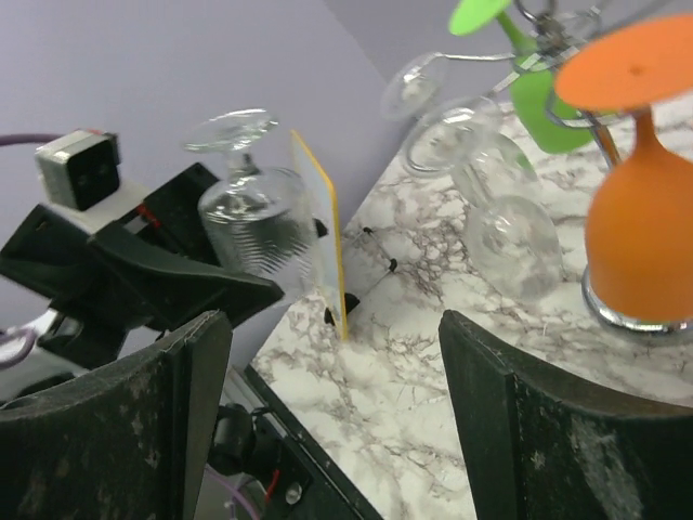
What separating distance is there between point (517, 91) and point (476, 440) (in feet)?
1.264

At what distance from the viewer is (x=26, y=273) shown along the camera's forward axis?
302 millimetres

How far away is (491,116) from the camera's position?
10.26 inches

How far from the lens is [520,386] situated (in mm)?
80

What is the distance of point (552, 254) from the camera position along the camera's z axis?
337 mm

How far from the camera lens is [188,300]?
273mm

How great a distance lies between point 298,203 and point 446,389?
1.331 ft

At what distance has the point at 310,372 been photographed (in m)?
0.769

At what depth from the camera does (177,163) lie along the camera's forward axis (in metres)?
0.801

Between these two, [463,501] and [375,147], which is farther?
[375,147]

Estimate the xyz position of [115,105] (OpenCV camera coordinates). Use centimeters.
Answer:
(-40.7, -27.3, 72.8)

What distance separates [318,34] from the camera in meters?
0.905

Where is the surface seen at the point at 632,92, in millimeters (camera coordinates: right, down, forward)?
(130, -78, 192)

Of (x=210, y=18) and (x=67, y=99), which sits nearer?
(x=67, y=99)

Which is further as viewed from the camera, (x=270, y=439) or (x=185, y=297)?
(x=270, y=439)

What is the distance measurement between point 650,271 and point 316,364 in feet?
1.961

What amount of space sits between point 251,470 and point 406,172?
0.652m

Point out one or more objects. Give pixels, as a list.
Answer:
- held glass (255, 217)
